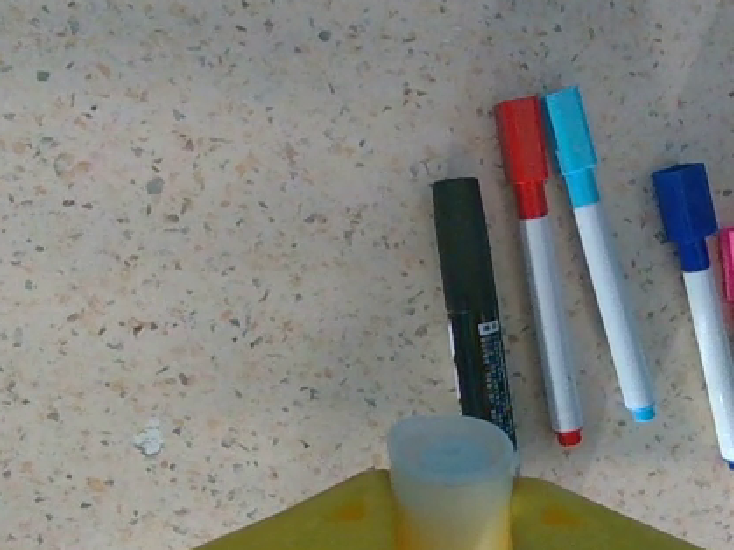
Gripper to the right of the dark blue cap seen at (684, 204)? Return a boolean.
false

To get to the pale cap seen at (451, 461), must the dark blue cap seen at (684, 204) move right or left in the picture?
left

The dark blue cap seen at (684, 204) doesn't move. Which direction in the frame, up or down, does the pale cap seen at (451, 461) have to travel to reach it?
up

